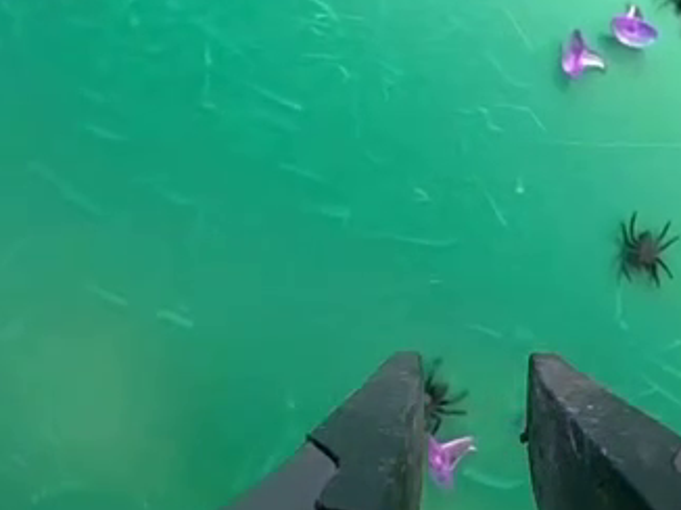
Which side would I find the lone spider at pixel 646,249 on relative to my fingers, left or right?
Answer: right
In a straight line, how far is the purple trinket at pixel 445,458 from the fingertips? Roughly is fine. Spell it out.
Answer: eighteen centimetres
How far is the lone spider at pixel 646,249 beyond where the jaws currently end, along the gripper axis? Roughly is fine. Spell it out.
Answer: twenty-one centimetres
